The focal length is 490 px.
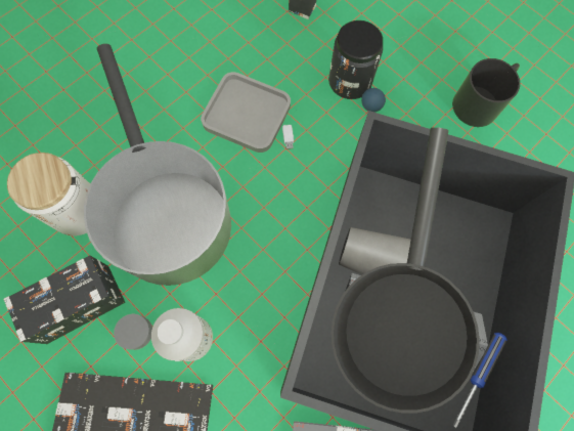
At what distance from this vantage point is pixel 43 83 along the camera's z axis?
89.0cm

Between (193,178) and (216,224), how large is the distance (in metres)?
0.09

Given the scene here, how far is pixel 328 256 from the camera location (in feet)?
2.06

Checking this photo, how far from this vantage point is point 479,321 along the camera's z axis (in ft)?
2.32

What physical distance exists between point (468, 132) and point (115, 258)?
2.086 feet

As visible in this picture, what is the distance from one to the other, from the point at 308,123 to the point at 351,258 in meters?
0.29

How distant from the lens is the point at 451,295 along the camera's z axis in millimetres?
637

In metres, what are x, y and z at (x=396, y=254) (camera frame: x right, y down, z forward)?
(0.154, 0.054, 0.682)

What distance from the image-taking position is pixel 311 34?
92.8cm

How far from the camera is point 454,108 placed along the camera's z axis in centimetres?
87.7

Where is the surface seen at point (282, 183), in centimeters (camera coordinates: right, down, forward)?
(-0.7, -5.5, 83.8)

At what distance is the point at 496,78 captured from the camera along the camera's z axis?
85.3 cm

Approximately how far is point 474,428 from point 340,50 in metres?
0.61

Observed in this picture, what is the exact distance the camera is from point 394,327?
662 mm

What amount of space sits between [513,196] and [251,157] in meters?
0.44

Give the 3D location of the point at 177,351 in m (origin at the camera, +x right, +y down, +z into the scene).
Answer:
(-0.142, 0.176, 0.641)

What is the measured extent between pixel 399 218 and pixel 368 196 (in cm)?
6.4

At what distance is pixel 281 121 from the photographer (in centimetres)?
85.7
